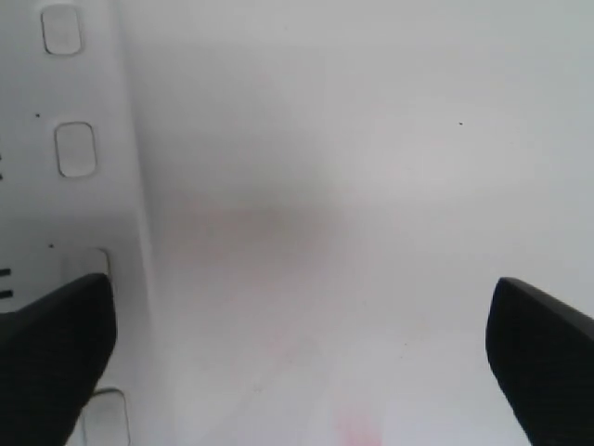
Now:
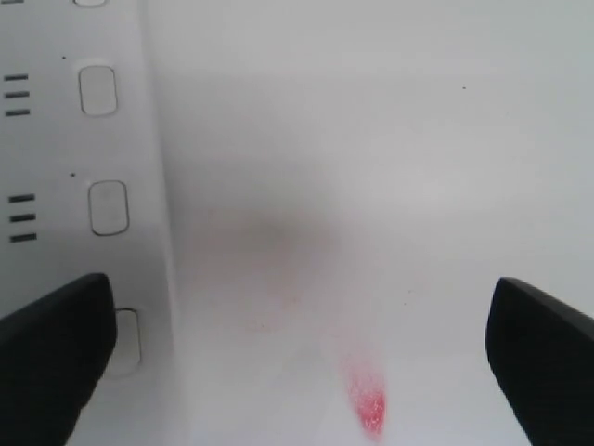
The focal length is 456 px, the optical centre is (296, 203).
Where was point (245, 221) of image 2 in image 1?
[237, 280]
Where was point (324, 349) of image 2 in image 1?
[318, 414]
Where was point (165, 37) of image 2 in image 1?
[152, 84]
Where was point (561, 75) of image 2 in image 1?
[561, 117]
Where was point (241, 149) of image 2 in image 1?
[233, 202]
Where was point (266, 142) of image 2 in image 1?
[259, 195]
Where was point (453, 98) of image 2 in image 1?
[452, 143]
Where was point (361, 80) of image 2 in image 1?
[357, 126]
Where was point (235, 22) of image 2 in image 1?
[226, 66]
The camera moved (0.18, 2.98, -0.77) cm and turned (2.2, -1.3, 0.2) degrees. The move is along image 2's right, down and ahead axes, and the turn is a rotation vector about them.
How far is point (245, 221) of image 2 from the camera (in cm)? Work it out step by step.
Same point in image 1: (237, 280)
Lens distortion: small
With the camera's turn undone = (237, 280) rotated by (-2.2, 1.3, -0.2) degrees = (247, 298)
Parallax in y = 298 - 221 = 77 px
Pixels from centre = 298 - 203 = 95 px
Depth = (focal length * move down - pixels from centre * move ahead) / parallax = (456 * 2.98 - 95 * (-0.77)) / 77 = (1358.88 - (-73.15)) / 77 = 1432.03 / 77 = 18.6 cm
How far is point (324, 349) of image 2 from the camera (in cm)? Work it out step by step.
Same point in image 1: (318, 414)
Lens distortion: small
With the camera's turn undone = (318, 414) rotated by (-2.2, 1.3, -0.2) degrees = (330, 436)
Parallax in y = 436 - 349 = 87 px
Pixels from centre = 436 - 203 = 233 px
Depth = (focal length * move down - pixels from centre * move ahead) / parallax = (456 * 2.98 - 233 * (-0.77)) / 87 = (1358.88 - (-179.41)) / 87 = 1538.29 / 87 = 17.7 cm
